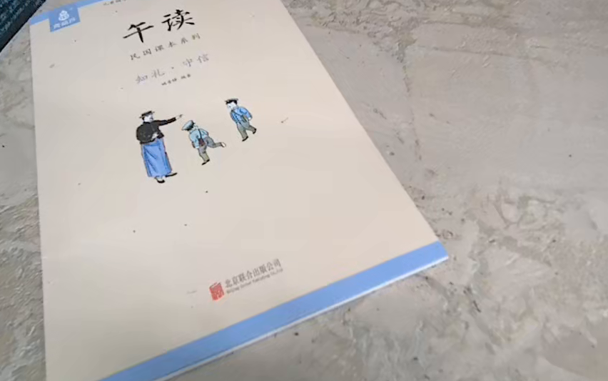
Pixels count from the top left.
I want to know how far the spot at (130,159) is from the spot at (591,282). Report lengths in centimetres. 20.9 cm.
Looking at this photo, is the spot at (344,61) farther from the camera than the spot at (591,282)? Return a boolean. True
What depth does the camera see the spot at (571,179) at, in centimetres? 22.1 cm.
Between the spot at (130,159) and the spot at (225,21), how much farther out is the latter, in centimetres? 7.0 cm.
i need the depth for the spot at (61,231)
Report lengths in centimetres. 21.2 cm.
